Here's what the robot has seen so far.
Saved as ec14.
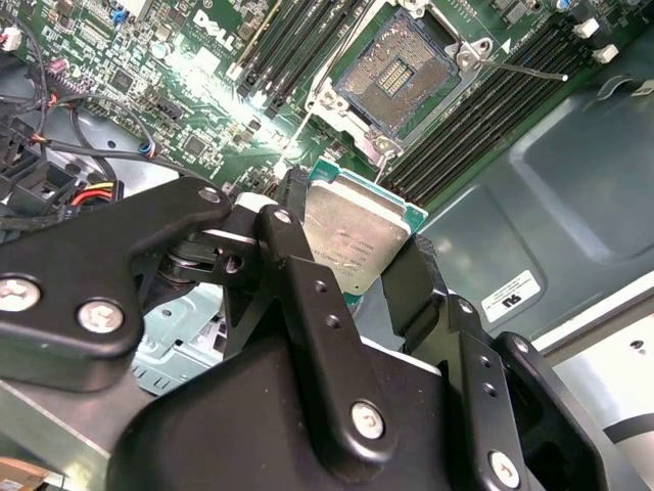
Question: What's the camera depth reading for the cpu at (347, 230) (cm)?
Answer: ~15.6 cm.

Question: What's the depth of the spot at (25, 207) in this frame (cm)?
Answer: ~22.2 cm.

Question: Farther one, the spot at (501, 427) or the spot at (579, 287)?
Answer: The spot at (579, 287).

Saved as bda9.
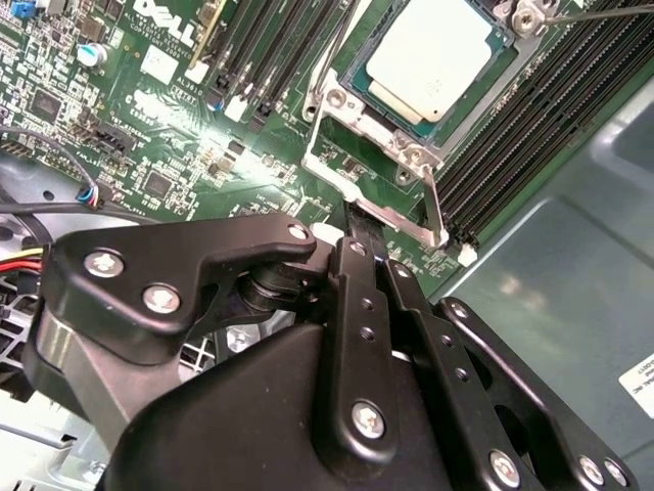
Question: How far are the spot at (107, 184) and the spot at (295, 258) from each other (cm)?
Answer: ~13.8 cm.

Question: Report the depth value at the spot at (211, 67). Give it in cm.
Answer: ~16.5 cm.

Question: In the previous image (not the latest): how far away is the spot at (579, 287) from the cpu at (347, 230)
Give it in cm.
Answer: ~10.8 cm.

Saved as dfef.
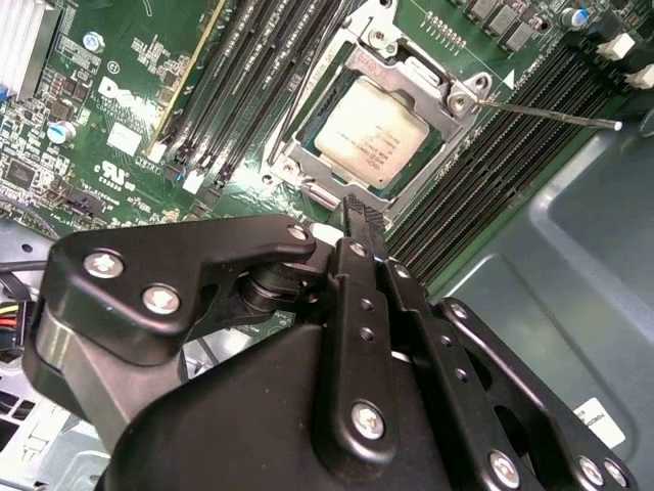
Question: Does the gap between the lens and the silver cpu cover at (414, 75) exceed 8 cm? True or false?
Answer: True.

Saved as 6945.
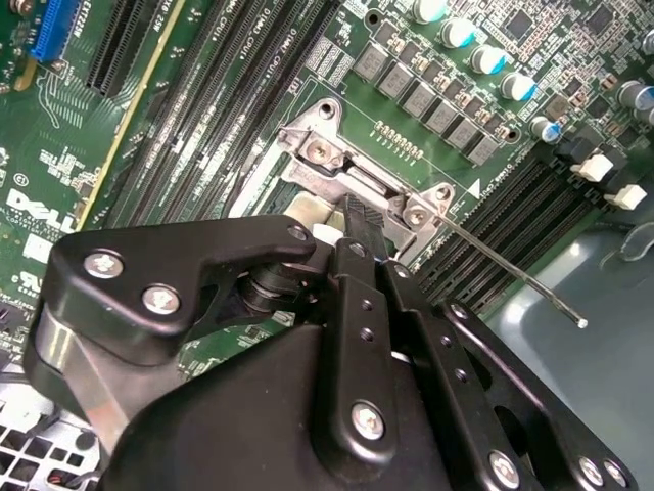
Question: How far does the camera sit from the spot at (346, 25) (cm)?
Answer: ~13.0 cm.

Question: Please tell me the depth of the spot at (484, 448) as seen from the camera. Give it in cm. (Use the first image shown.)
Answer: ~7.0 cm.

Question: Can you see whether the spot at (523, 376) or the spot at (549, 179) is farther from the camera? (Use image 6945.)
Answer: The spot at (549, 179).

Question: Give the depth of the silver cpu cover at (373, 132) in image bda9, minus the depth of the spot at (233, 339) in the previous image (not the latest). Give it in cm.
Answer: -8.4 cm.

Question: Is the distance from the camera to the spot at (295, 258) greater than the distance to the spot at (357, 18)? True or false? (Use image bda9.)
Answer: False.

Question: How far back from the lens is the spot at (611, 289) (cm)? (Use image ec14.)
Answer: ~16.1 cm.

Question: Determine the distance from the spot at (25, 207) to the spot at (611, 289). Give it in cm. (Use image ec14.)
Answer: ~29.1 cm.

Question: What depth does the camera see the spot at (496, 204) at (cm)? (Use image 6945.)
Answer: ~15.8 cm.

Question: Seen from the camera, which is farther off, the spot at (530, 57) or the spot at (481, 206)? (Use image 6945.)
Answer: The spot at (481, 206).

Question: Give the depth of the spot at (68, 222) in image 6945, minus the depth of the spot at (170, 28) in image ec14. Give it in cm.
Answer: -7.4 cm.

